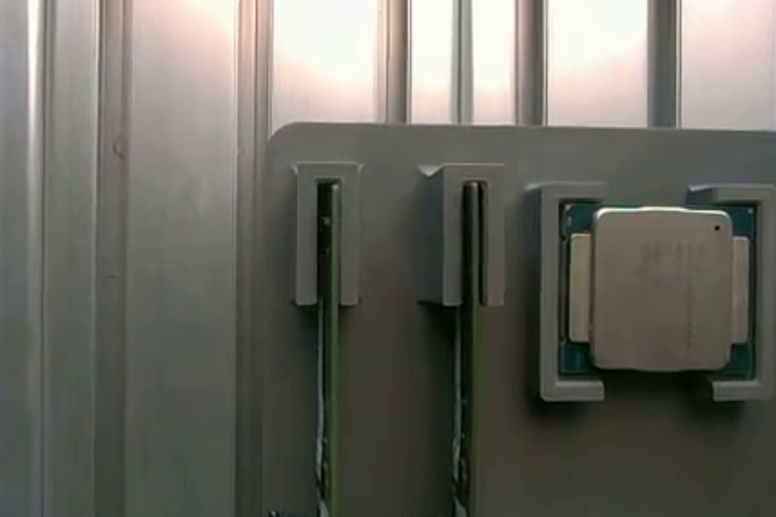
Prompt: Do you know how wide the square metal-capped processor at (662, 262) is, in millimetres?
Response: 37 millimetres wide.

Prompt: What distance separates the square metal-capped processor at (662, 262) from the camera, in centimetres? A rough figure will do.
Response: The depth is 19 centimetres.

